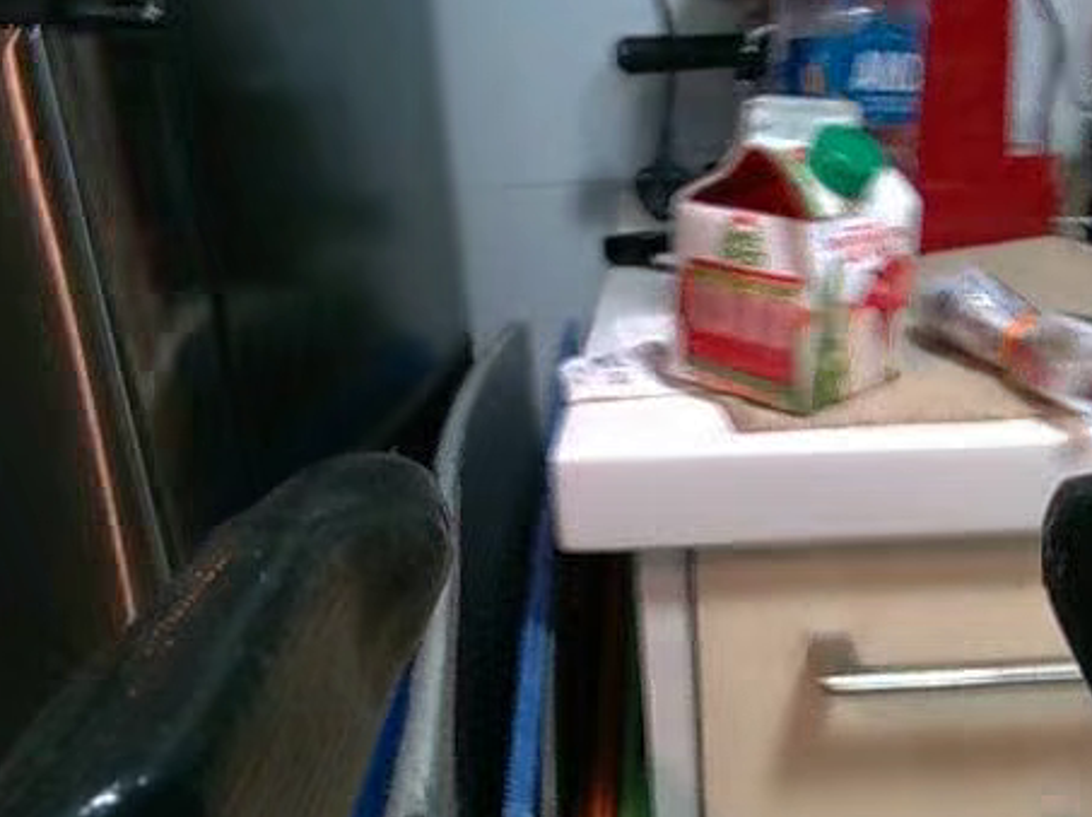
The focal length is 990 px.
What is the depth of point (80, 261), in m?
0.29
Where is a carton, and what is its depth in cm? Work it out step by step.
Position in the image: (791, 271)
Endpoints: (785, 407), (804, 102)
Span in pixels = sqrt((804 - 785)^2 + (407 - 102)^2) = 306 px
Real span ≈ 11.2 cm
Depth = focal length * real span / span in pixels = 990 * 11.2 / 306 = 36.2 cm
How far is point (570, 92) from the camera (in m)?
0.83
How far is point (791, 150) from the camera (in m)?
0.34
